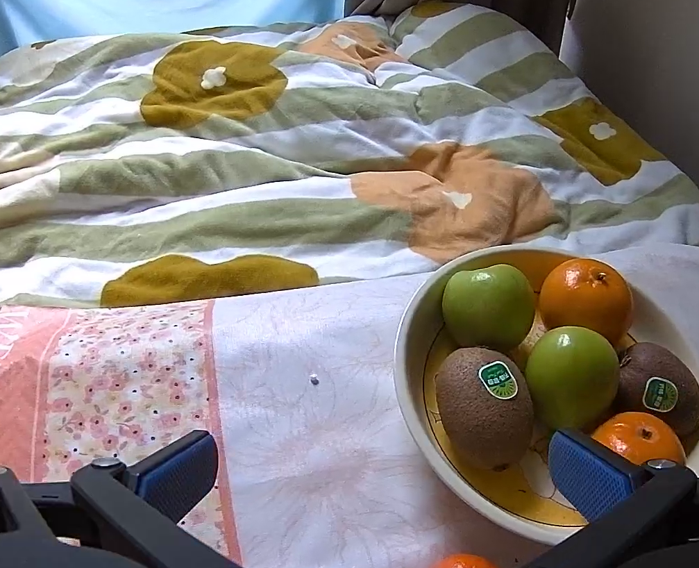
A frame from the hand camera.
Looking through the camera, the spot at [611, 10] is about 107.0 cm away.
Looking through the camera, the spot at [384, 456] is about 26.4 cm away.
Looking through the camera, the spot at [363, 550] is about 22.7 cm away.
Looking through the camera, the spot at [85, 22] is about 115.5 cm away.
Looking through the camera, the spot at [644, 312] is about 30.8 cm away.
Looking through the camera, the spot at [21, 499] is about 7.6 cm away.
